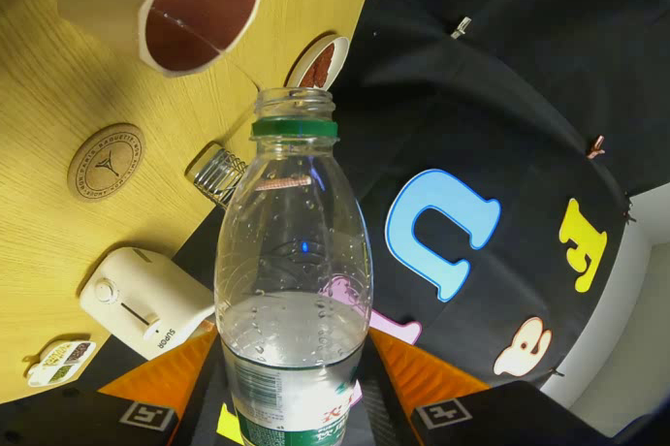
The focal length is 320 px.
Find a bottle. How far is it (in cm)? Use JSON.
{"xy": [293, 269], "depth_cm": 9.7}
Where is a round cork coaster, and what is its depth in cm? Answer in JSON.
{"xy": [104, 162], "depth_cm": 25.4}
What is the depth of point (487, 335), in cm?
65.9
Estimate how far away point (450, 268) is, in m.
0.701
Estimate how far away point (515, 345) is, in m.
0.651
